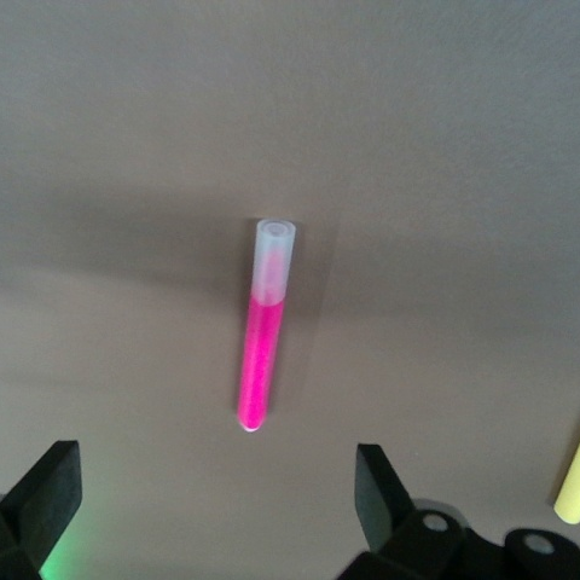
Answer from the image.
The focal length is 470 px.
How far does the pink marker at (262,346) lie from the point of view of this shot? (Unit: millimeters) 221mm
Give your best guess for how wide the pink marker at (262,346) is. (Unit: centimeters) 1.6cm
